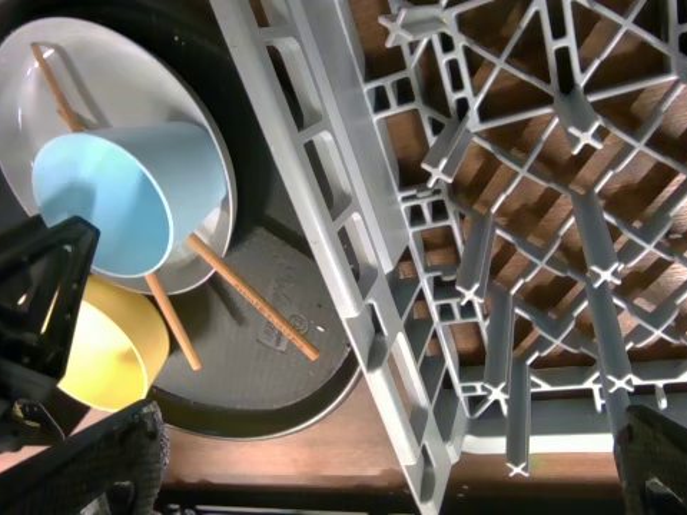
### Would going 9.9 cm forward take the gripper's fingertips beyond the small blue cup? Return a boolean.
False

### Should the small blue cup be moved right or left so that it lands in the horizontal middle of the photo?
right

### Right or left: which way would the pale plate at [125, 92] need to move to be horizontally centred in the frame?
right

